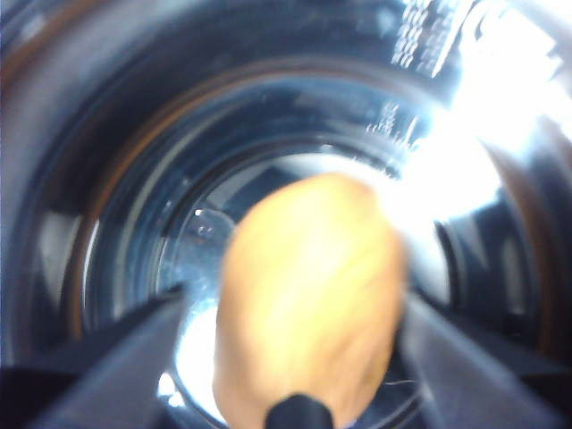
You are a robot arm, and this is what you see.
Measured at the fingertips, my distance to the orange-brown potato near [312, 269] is 0.031m.
